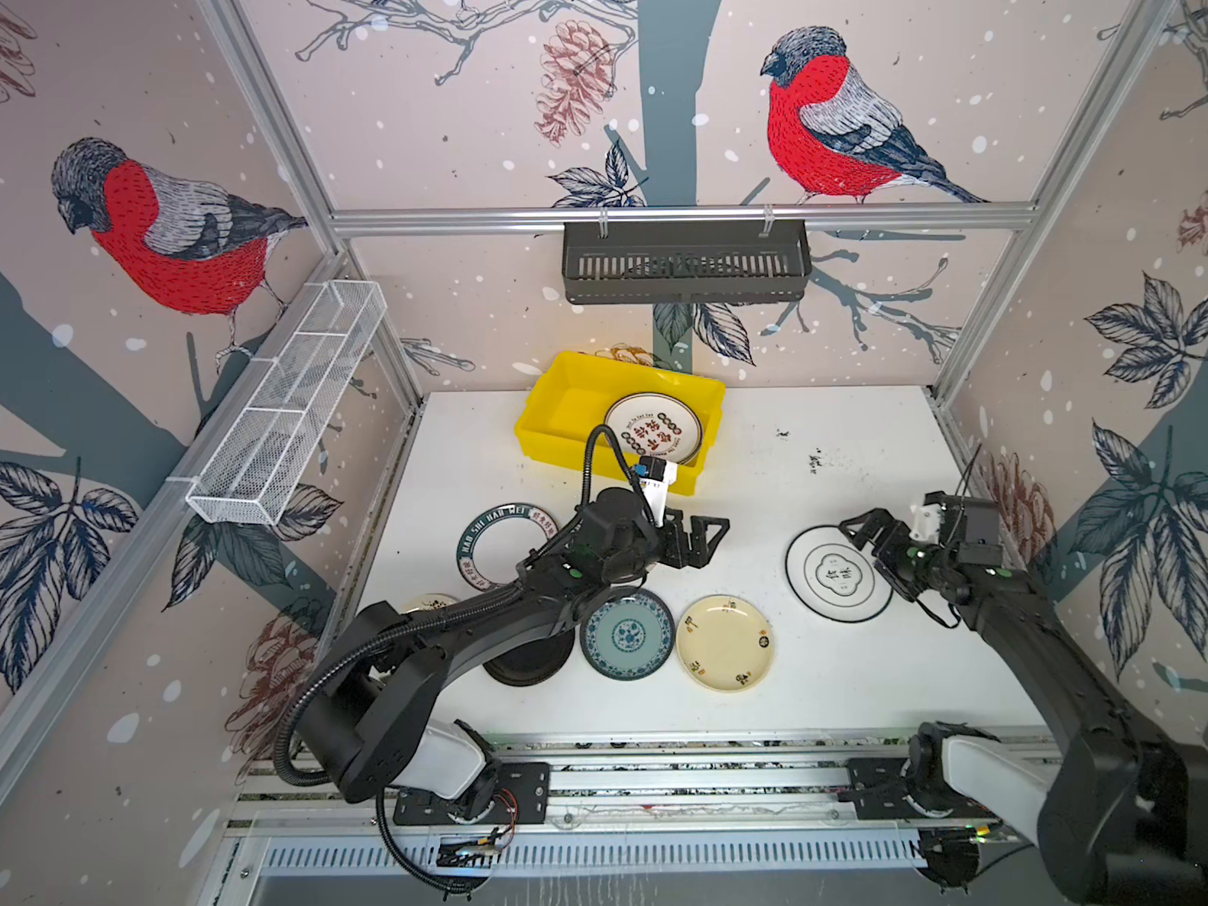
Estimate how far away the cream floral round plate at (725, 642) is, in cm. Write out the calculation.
Opposite edges: (690, 677), (760, 607)
Actual size ~ 15.8 cm
Size in the image = sqrt((760 - 690)**2 + (677 - 607)**2) = 99 px
Focal length ~ 560 px
Depth = focal length * actual size / size in the image = 560 * 15.8 / 99 = 89.4 cm
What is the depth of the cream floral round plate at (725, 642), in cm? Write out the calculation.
Opposite edges: (691, 608), (759, 676)
Actual size ~ 14.3 cm
Size in the image = sqrt((759 - 691)**2 + (676 - 608)**2) = 96 px
Depth = focal length * actual size / size in the image = 560 * 14.3 / 96 = 83.4 cm
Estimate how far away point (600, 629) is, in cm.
89.6
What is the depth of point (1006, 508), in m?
1.07
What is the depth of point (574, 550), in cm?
67.4
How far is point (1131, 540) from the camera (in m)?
0.78
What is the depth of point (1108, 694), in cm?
45.8
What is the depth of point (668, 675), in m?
0.84
